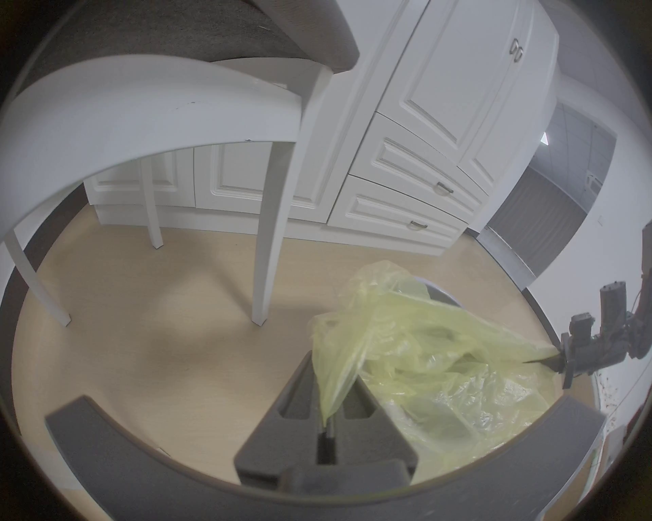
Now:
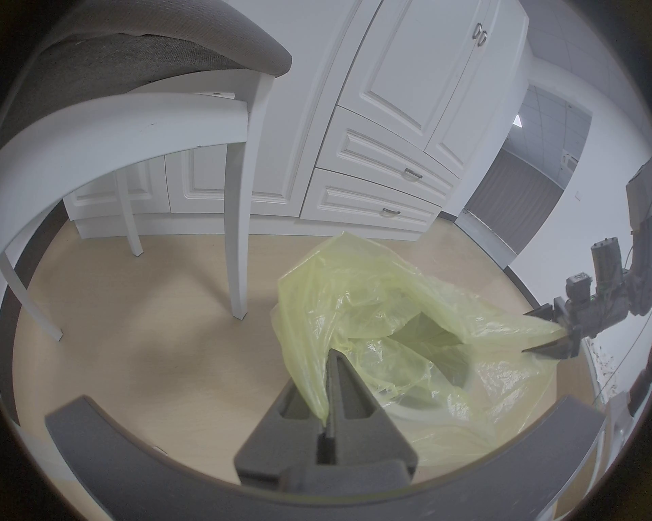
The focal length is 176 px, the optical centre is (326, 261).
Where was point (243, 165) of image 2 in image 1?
[288, 167]
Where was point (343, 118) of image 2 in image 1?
[381, 126]
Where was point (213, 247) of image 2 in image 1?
[236, 247]
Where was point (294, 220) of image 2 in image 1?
[320, 226]
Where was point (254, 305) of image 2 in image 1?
[275, 311]
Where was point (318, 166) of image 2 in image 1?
[351, 173]
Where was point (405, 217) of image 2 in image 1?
[432, 231]
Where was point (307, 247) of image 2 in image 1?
[332, 255]
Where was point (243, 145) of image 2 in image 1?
[293, 145]
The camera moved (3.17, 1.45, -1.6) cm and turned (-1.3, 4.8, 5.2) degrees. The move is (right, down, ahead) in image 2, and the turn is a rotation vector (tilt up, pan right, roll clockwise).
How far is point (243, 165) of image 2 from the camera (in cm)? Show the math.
Match in image 1: (288, 167)
Lens distortion: too large to triangulate
Estimated depth ≈ 15.9 cm
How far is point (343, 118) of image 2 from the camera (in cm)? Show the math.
Match in image 1: (381, 126)
Lens distortion: too large to triangulate
Estimated depth ≈ 39.2 cm
